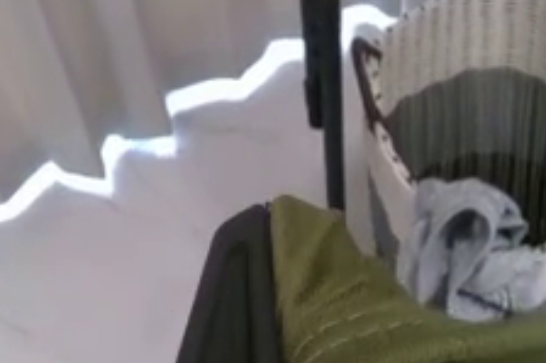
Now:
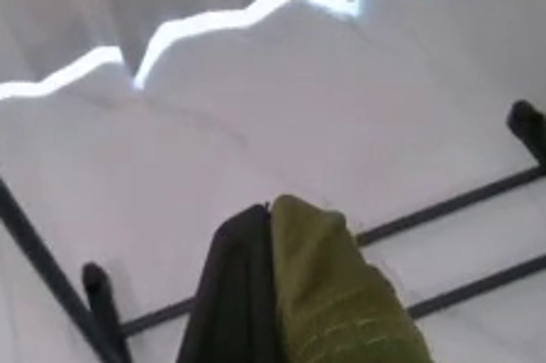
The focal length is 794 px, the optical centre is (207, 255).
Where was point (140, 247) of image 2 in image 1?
out of view
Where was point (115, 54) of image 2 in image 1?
out of view
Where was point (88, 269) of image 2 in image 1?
out of view
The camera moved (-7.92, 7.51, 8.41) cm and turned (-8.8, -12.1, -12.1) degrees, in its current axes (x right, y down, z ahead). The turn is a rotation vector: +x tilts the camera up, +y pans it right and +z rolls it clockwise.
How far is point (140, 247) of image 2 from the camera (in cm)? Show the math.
Same point in image 1: out of view, so can't triangulate
Depth ≈ 125.5 cm
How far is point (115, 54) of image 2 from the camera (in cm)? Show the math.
Same point in image 1: out of view, so can't triangulate
Depth ≈ 147.1 cm
